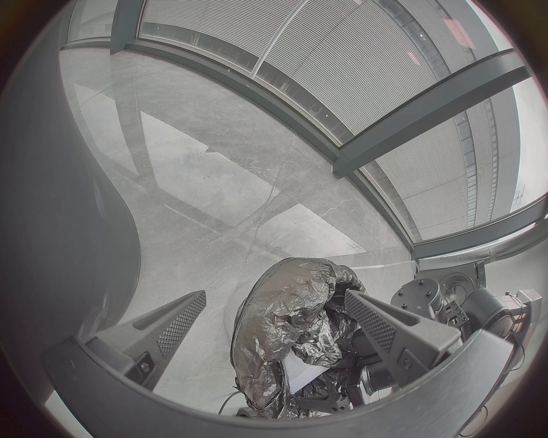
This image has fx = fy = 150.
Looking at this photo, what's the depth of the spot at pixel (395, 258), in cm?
Approx. 92.5 centimeters.
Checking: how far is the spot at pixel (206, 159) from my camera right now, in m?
Approx. 0.388 meters.
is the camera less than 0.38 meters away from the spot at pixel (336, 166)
Nope.
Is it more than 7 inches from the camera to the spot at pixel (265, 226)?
Yep.
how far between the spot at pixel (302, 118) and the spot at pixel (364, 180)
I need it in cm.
Approx. 51.7 centimeters.
